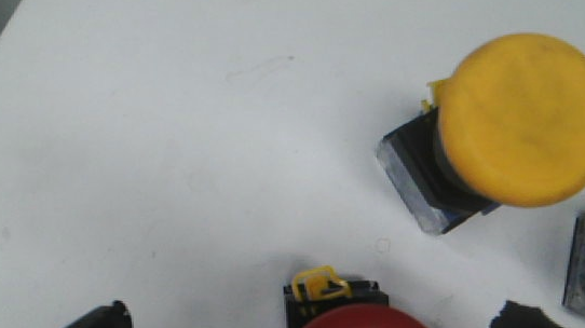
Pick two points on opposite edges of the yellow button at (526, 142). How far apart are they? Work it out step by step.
Physical span ≈ 3.7 cm
Edge pixels: (526, 33), (526, 205)
Span in pixels = 205 - 33 = 172 px
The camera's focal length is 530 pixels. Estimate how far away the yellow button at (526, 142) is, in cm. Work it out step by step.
Depth = focal length * physical span / span in pixels = 530 * 3.7 / 172 = 11.4 cm
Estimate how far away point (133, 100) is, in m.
0.183
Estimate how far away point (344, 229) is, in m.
0.186
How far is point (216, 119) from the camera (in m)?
0.185
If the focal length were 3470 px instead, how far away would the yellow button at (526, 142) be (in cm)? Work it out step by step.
Depth = focal length * physical span / span in pixels = 3470 * 3.7 / 172 = 74.6 cm
